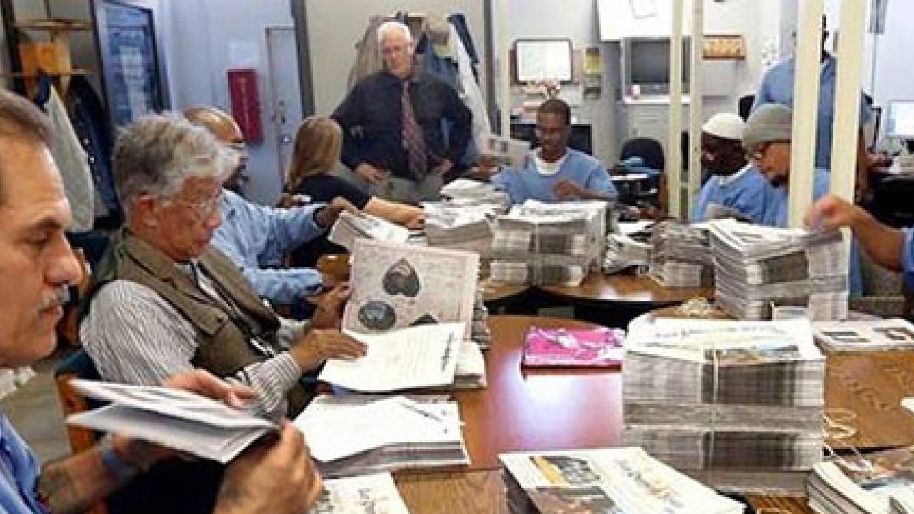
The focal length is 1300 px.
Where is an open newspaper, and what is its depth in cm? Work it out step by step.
Location: (172, 419)
Opposite edges: (71, 386), (272, 433)
Apparent size = √((272 - 71)² + (433 - 386)²) = 206 px
Real size ≈ 26.2 cm
Distance = focal length × real size / apparent size = 1300 × 26.2 / 206 = 165.3 cm
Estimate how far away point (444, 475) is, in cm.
224.9
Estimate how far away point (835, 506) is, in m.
2.005
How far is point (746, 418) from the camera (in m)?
2.066
